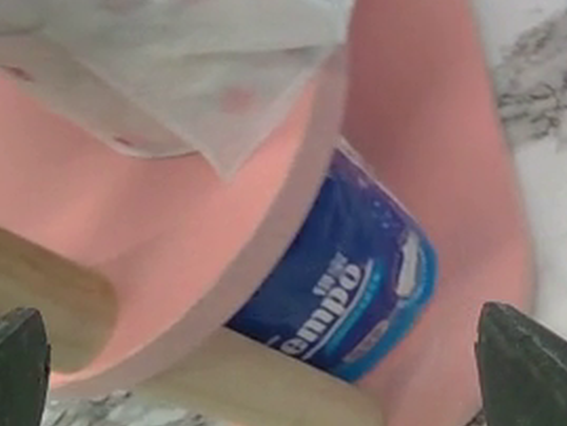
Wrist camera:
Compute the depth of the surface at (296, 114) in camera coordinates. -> 0.220 metres.
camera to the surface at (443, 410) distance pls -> 0.342 metres.
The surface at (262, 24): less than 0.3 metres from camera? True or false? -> True.
